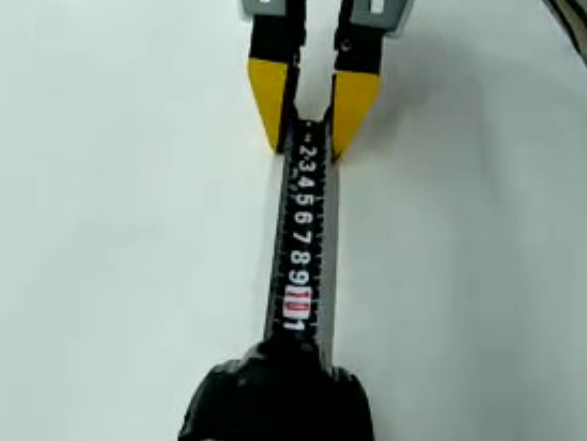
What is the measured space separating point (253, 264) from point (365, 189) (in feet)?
0.224

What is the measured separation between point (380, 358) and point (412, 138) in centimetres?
12.8

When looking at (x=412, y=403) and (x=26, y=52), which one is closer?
(x=412, y=403)

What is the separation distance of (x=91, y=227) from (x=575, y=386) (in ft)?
0.790

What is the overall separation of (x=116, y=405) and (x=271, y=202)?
4.63 inches

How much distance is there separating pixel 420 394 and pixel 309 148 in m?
0.129

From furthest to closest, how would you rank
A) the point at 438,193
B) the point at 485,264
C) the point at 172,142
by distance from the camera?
the point at 172,142
the point at 438,193
the point at 485,264

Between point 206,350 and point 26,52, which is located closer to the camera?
point 206,350

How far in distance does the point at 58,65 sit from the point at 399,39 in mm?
257

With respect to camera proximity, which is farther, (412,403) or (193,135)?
(193,135)

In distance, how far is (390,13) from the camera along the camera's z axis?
0.192 meters

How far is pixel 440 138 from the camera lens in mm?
246

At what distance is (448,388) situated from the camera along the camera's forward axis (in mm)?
166

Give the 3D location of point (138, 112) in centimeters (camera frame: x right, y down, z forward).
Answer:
(-9.5, -6.7, 26.2)

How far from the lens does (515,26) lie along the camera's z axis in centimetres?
33.0

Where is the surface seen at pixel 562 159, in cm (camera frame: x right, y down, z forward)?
(16.2, -3.8, 23.9)

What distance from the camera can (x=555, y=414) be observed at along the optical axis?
15.6cm

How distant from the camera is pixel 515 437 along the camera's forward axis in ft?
0.498

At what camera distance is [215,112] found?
10.22 inches

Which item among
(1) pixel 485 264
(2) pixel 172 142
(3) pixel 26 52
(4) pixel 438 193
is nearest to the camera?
(1) pixel 485 264

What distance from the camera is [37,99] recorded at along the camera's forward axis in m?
0.279

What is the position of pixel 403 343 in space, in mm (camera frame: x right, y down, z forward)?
(45, 50, 178)

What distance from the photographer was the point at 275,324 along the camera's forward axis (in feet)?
0.591
